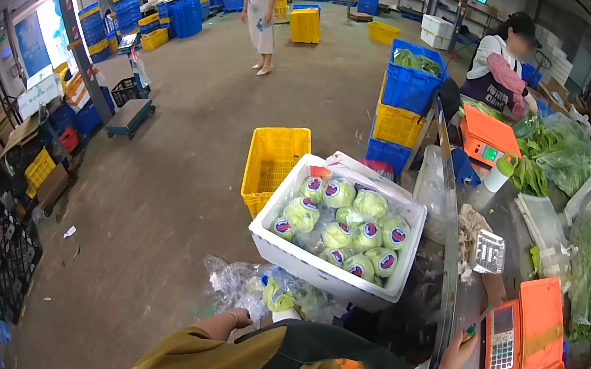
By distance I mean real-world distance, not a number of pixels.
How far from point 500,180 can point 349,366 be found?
881 millimetres

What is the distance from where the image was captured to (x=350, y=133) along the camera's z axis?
6.816ft

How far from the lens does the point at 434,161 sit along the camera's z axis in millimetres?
1358

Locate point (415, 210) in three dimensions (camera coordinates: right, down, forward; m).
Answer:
(0.492, 0.107, 0.913)

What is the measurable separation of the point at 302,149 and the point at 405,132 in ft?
2.38

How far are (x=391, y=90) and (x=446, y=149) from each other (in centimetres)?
62.1

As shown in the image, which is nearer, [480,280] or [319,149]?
[480,280]

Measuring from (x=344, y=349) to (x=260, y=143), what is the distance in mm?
1582

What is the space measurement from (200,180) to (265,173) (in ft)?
1.73

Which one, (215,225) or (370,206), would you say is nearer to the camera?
(370,206)

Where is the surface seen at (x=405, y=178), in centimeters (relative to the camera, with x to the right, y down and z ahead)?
(80.1, -4.3, 164.4)

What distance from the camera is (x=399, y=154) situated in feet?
5.40

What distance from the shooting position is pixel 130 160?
1.89 m

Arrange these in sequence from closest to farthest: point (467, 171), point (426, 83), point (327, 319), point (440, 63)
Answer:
point (467, 171)
point (327, 319)
point (426, 83)
point (440, 63)

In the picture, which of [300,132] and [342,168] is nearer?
[342,168]

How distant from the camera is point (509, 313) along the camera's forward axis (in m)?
0.40

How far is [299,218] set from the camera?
0.91 metres

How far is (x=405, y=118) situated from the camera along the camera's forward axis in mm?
1406

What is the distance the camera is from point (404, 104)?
134.2cm

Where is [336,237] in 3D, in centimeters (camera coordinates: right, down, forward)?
(16.1, 21.0, 94.1)

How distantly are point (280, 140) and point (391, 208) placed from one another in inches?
39.55

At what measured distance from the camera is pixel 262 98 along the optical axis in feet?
8.27

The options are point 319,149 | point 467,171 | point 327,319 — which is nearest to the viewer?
point 467,171
